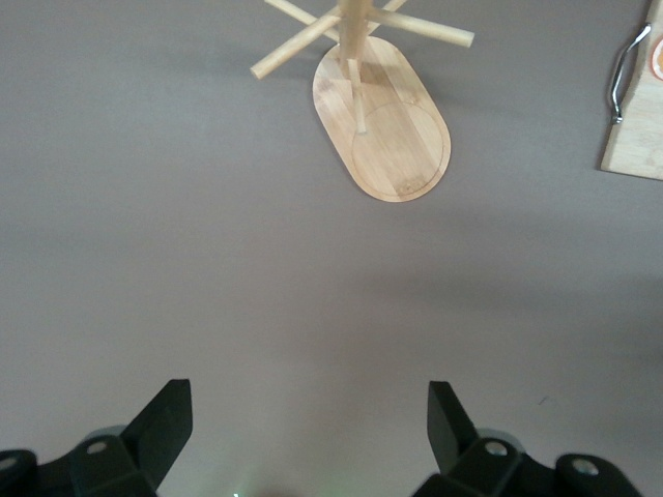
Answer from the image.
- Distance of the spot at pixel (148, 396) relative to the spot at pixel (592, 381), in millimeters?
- Roughly 690 millimeters.
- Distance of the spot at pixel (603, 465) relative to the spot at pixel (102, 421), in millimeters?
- Roughly 739 millimeters.
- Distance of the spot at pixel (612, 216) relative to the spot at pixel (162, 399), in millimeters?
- Roughly 617 millimeters.
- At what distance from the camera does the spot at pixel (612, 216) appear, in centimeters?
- 55.1 centimeters or so.
